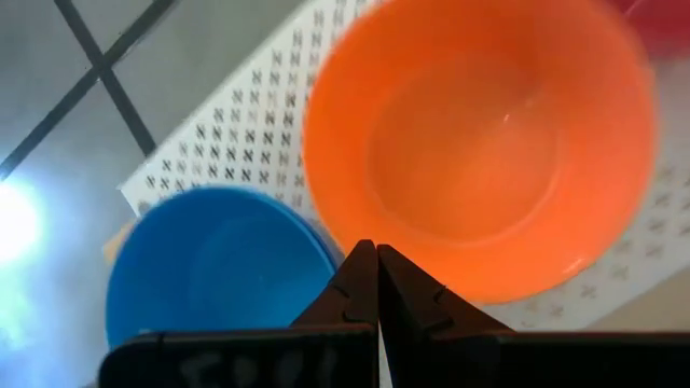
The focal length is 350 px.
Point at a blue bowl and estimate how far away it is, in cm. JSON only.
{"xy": [223, 268], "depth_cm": 19.5}
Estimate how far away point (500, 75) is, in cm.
15.2
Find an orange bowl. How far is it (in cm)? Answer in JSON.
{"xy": [480, 134], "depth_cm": 16.0}
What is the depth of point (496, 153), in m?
0.158
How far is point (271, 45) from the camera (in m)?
0.199
